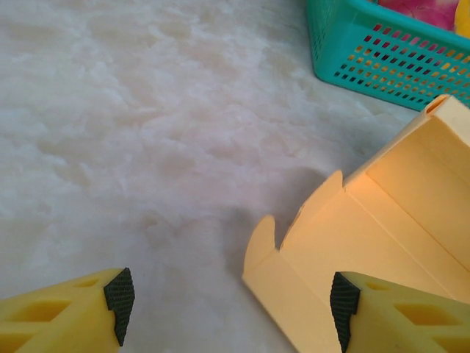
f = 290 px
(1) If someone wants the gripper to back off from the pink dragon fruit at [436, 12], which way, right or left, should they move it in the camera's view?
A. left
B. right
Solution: A
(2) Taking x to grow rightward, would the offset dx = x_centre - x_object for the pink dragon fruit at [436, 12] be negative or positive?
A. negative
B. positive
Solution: A
